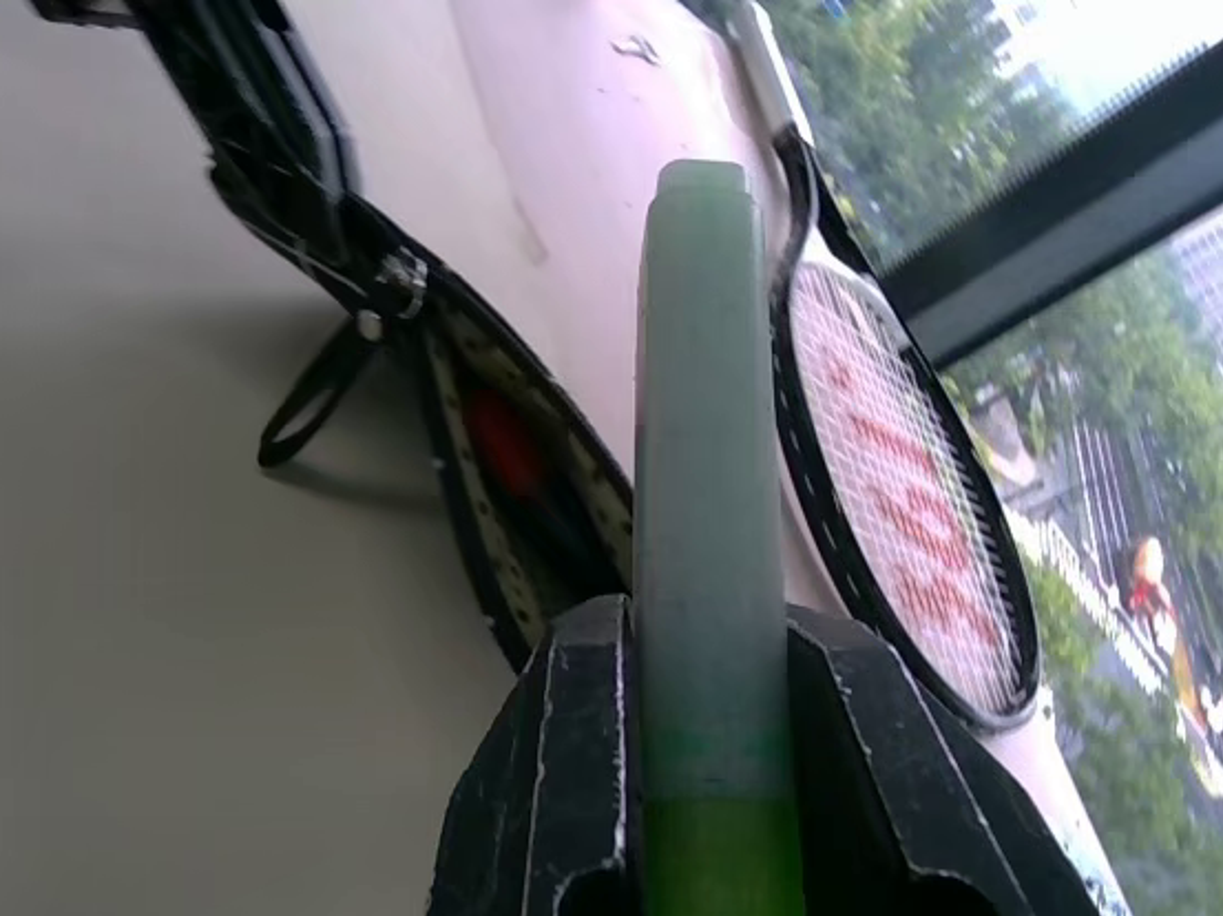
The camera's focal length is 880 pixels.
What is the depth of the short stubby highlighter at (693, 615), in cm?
8.7
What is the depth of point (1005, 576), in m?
0.531
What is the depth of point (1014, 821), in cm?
6.1
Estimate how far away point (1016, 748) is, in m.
0.451
